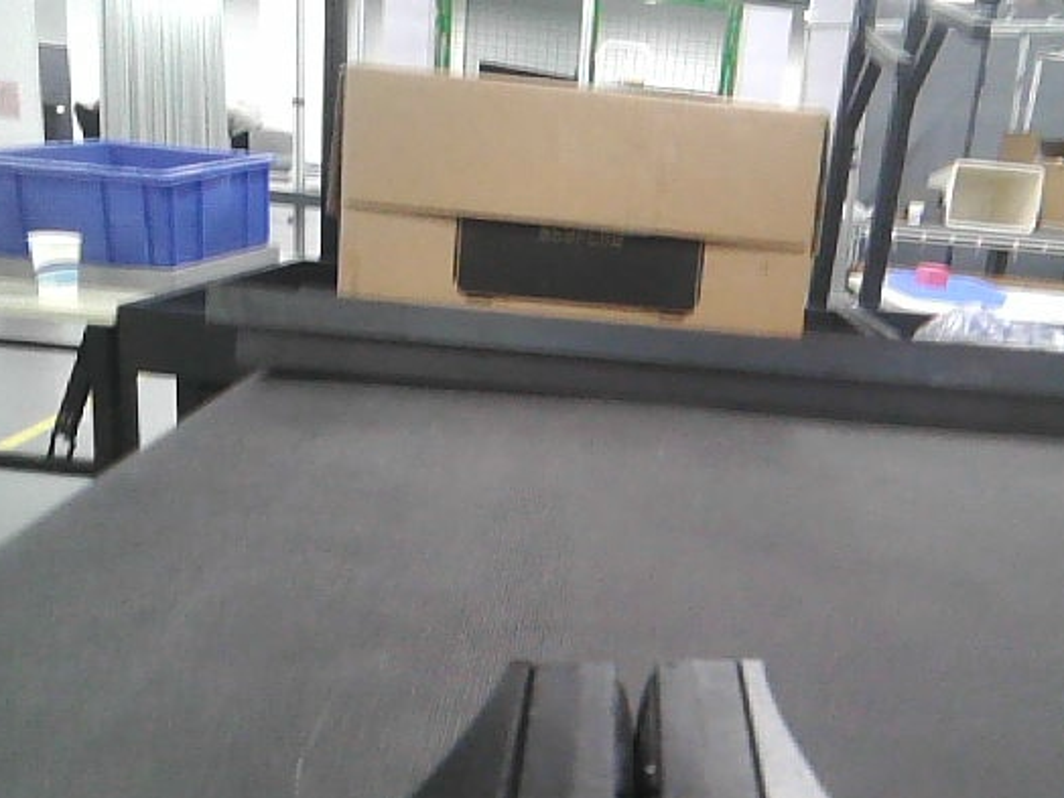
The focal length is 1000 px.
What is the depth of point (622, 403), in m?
0.98
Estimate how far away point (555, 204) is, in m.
0.95
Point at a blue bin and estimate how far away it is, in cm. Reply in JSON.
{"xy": [149, 204], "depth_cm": 148.3}
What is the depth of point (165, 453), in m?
0.75
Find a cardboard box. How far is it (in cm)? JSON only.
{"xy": [492, 193], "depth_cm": 94.9}
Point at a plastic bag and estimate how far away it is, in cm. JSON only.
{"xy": [971, 323], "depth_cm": 175.8}
